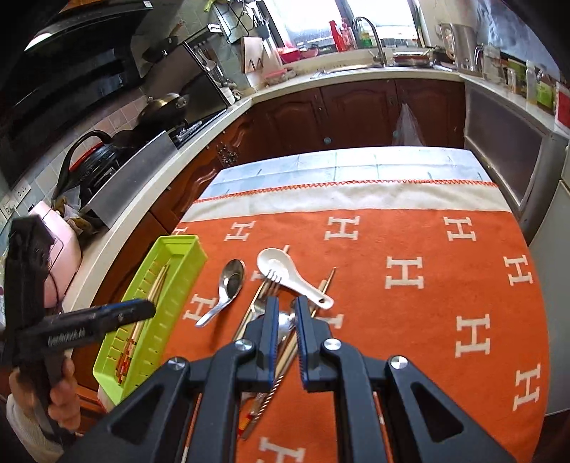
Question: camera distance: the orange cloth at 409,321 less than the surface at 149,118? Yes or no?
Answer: Yes

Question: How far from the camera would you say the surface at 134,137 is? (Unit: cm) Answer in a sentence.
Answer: The camera sees the surface at 134,137 at a depth of 67.3 centimetres.

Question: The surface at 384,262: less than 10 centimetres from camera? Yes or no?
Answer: No

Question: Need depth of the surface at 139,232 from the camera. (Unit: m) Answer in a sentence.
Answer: Along the camera's viewing axis, the surface at 139,232 is 0.449 metres out.

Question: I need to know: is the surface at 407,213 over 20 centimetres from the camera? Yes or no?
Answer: Yes

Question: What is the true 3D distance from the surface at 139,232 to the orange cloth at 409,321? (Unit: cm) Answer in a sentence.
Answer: The vector from the surface at 139,232 to the orange cloth at 409,321 has a length of 56.2 centimetres.

